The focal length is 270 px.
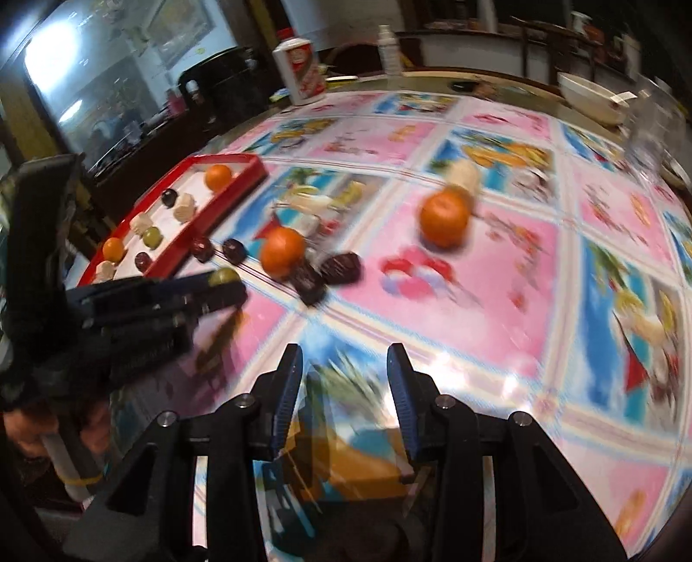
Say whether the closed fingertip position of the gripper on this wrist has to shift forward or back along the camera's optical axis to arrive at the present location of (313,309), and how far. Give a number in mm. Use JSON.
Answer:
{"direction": "forward", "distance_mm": 34}

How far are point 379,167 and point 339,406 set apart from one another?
0.697 ft

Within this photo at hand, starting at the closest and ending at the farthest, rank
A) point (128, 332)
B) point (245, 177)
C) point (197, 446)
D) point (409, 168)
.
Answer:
point (197, 446) < point (128, 332) < point (409, 168) < point (245, 177)

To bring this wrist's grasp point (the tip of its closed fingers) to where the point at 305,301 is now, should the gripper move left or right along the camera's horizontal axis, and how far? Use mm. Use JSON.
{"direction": "left", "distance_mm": 25}

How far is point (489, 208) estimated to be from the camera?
6.97 inches

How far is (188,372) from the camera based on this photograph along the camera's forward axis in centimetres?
15.7

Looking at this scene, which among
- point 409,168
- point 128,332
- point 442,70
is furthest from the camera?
point 442,70

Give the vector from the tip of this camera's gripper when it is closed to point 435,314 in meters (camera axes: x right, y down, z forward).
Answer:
(0.050, -0.020, 0.012)

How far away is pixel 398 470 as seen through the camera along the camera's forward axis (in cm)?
10.0

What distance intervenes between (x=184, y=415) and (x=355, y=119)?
15.73 inches

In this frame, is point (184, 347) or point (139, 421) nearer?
point (184, 347)

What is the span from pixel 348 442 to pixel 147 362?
0.324ft

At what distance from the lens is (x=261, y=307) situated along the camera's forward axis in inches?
6.87

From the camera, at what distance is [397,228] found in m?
0.186

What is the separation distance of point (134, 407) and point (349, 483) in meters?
0.177

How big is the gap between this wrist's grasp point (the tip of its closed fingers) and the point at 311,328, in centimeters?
3.5

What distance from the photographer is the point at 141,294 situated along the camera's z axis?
0.473ft

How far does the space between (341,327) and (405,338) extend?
3.7 cm

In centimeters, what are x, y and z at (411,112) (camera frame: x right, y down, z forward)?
(9.9, -24.7, 31.5)

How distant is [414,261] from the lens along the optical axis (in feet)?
0.542

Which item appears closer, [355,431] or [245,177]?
[355,431]

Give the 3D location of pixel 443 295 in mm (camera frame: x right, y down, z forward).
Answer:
(58, 6, 147)

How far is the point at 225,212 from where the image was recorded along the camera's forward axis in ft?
0.827

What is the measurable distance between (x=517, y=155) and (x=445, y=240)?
17.1 centimetres

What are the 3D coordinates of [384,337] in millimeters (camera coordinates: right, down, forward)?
(23, 29, 142)

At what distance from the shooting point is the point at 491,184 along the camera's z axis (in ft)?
0.629
